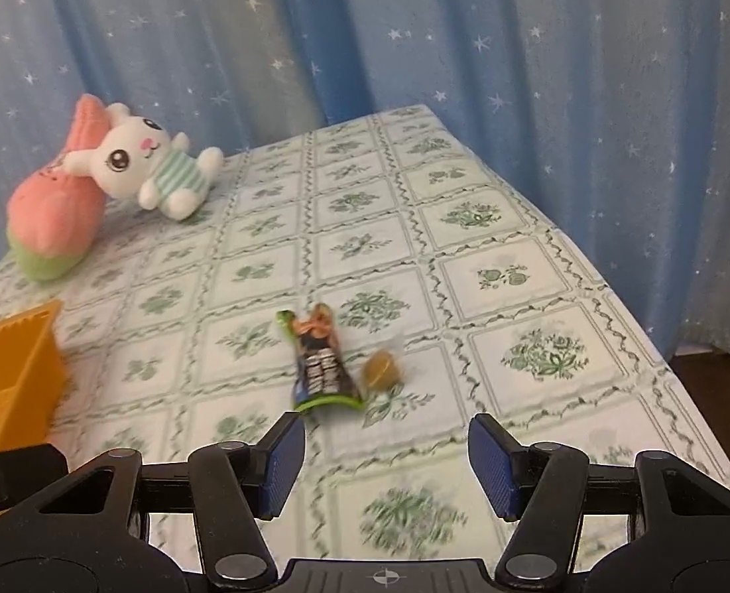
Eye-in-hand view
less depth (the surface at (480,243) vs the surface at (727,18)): The surface at (480,243).
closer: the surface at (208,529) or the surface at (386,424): The surface at (208,529).
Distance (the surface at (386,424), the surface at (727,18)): 890 mm.
